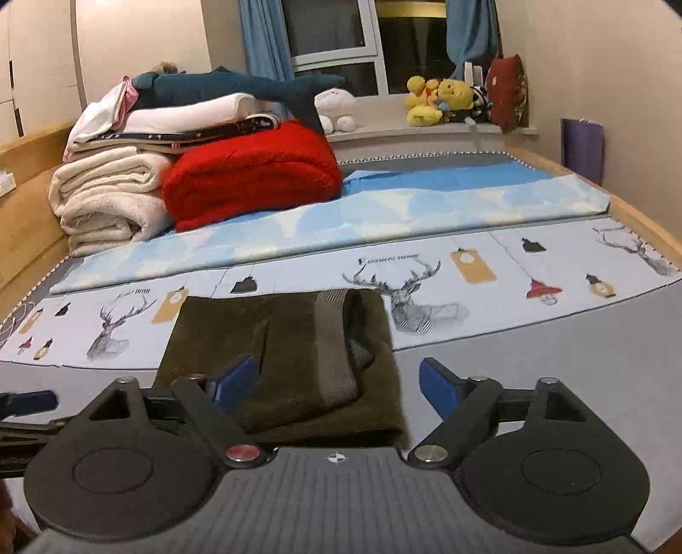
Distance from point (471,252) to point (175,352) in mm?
575

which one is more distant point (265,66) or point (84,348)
point (265,66)

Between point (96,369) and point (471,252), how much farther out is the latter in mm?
148

